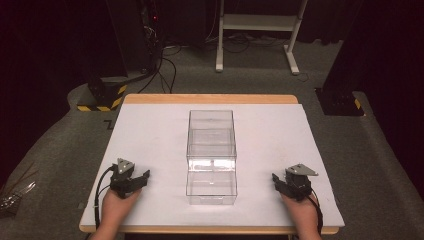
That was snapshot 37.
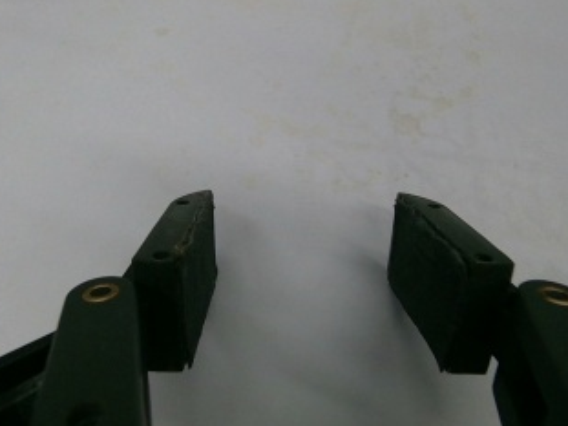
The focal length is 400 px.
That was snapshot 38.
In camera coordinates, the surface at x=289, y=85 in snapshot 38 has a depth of 15.4 cm.
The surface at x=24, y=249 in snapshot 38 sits 11.3 cm from the camera.
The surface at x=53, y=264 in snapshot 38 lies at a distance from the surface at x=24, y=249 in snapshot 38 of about 1.1 cm.
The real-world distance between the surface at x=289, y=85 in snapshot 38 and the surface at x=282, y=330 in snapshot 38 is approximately 9.4 cm.
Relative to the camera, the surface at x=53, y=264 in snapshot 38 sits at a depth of 11.2 cm.
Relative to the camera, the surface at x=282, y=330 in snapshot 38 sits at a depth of 10.8 cm.
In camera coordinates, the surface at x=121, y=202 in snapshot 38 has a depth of 12.3 cm.
